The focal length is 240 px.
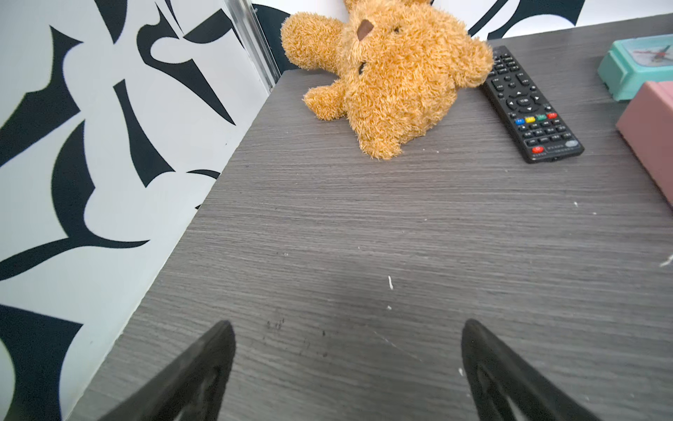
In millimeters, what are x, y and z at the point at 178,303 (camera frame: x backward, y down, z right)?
(-227, 93, -161)

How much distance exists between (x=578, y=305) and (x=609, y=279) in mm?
29

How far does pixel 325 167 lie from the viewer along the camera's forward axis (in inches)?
11.33

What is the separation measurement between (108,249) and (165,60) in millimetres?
243

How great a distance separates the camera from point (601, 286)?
157 millimetres

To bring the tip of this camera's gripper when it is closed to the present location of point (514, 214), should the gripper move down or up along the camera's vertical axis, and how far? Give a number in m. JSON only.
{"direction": "up", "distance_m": 0.040}

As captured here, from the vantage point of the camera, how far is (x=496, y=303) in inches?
6.51

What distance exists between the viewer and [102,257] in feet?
0.877

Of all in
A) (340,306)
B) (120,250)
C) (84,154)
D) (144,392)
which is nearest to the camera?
(144,392)

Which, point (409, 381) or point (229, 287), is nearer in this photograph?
point (409, 381)

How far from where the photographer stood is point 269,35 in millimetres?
469

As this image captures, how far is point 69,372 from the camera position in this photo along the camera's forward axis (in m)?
0.244

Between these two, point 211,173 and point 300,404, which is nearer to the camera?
point 300,404

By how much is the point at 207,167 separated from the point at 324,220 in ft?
0.874

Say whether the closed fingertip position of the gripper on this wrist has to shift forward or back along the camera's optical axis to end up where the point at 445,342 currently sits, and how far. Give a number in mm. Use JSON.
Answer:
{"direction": "forward", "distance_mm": 65}

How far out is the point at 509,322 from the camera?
0.157 metres

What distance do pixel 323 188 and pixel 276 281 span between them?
0.105 meters

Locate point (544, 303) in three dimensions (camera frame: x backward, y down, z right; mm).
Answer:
(-159, 65, 134)

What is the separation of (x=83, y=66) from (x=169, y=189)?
5.85 inches

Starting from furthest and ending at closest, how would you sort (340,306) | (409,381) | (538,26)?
(538,26), (340,306), (409,381)

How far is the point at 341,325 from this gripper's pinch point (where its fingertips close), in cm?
9.5

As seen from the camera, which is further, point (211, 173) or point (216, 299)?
point (211, 173)

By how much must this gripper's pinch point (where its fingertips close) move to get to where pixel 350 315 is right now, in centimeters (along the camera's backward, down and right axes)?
(-8.9, 3.3, 0.5)

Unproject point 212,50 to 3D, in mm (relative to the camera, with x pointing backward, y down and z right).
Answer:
(-395, -236, -224)

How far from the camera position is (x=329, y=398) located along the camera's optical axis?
0.157 metres

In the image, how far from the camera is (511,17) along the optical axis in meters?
0.370

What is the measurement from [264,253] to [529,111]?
302mm
